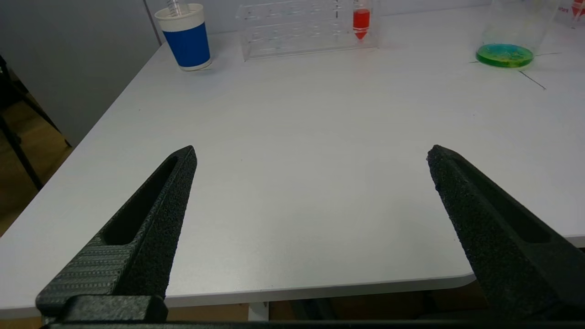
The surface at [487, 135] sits 0.32 meters from the camera.
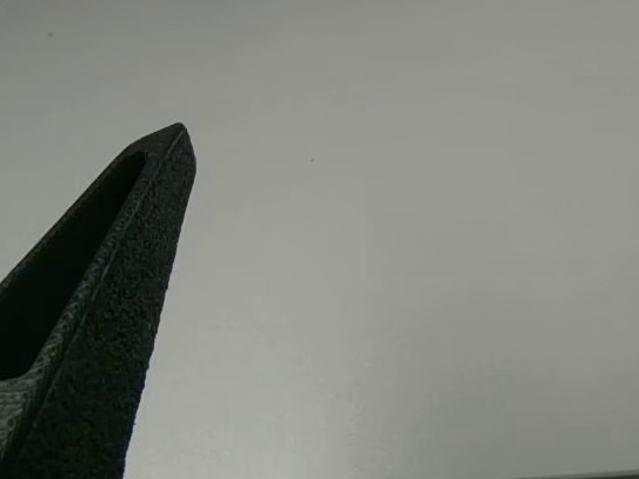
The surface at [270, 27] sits 0.42 meters from the camera.
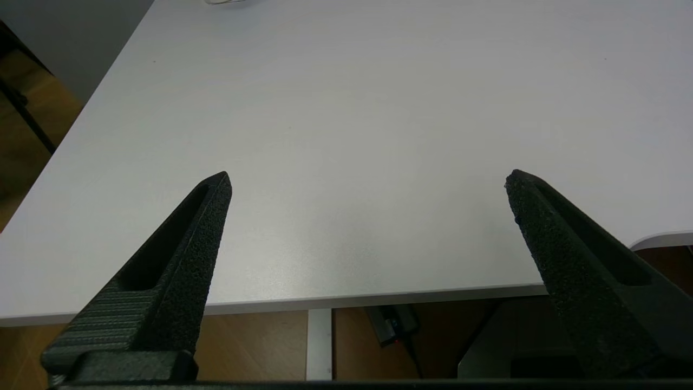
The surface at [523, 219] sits 0.11 meters from the camera.
